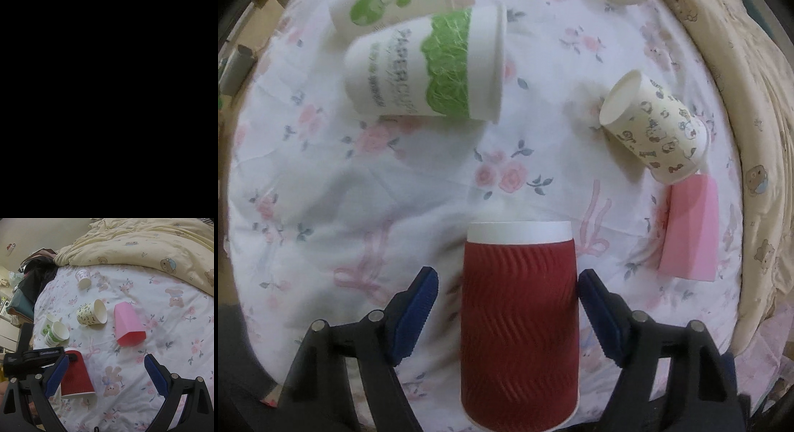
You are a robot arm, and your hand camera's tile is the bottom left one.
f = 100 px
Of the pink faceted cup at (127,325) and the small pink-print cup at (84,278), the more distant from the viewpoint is the small pink-print cup.
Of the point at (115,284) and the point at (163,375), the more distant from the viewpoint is the point at (115,284).
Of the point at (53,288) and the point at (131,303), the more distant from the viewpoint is the point at (53,288).
